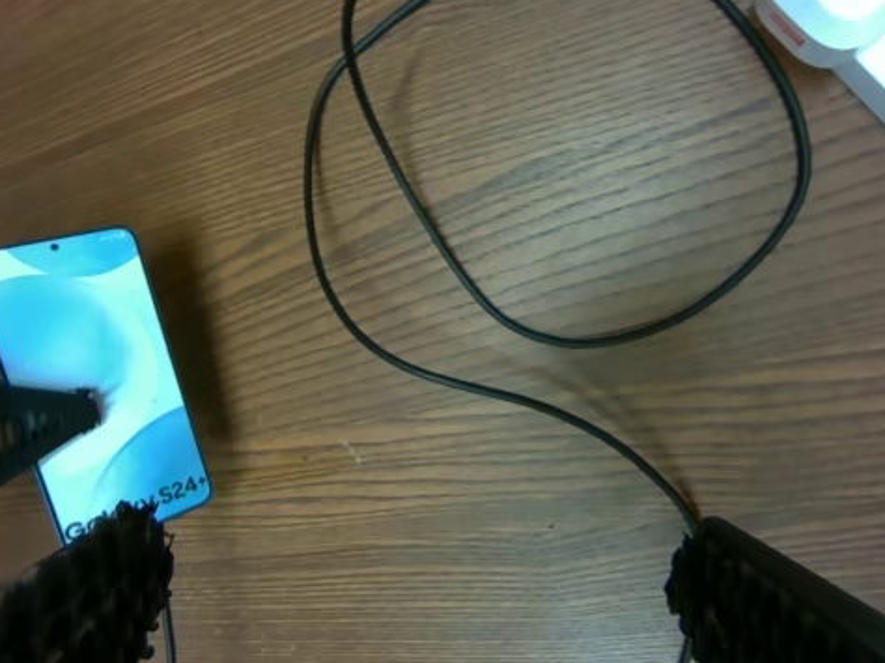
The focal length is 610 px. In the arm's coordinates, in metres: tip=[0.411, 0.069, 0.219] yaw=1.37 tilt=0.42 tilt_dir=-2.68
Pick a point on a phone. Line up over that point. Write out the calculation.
Phone: pixel (60, 288)
Going straight down, the gripper lands at: (555, 351)
Offset right in the image ~ -0.232 m
Offset up in the image ~ 0.032 m
Image right, in the arm's axes = (cos(yaw), sin(yaw)) = (cos(1.37), sin(1.37)) = (0.199, 0.980)
Image up, in the arm's axes = (-sin(yaw), cos(yaw)) = (-0.980, 0.199)
Move = offset right * image right + offset up * image up = -0.232 * (0.199, 0.980) + 0.032 * (-0.980, 0.199) = (-0.078, -0.221) m
Target = tip + move = (0.411, 0.069) + (-0.078, -0.221) = (0.333, -0.152) m
Length of the move = sqrt((-0.078)**2 + (-0.221)**2) = 0.234 m
Lined up before moving (within 0.02 m)? 0.234 >= 0.02, so no
